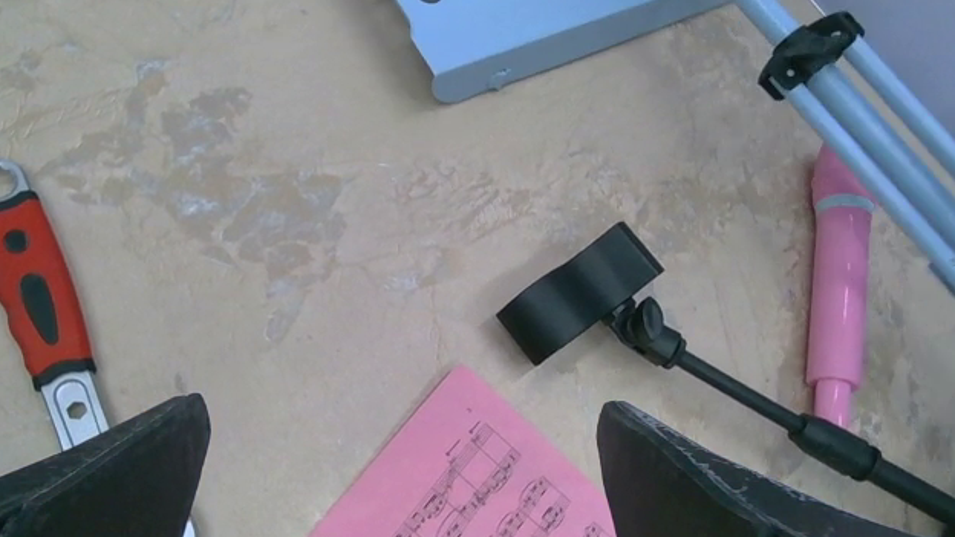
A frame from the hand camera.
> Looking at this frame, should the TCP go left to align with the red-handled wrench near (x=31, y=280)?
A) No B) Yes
B
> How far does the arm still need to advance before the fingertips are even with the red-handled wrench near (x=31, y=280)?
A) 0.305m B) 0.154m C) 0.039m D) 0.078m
B
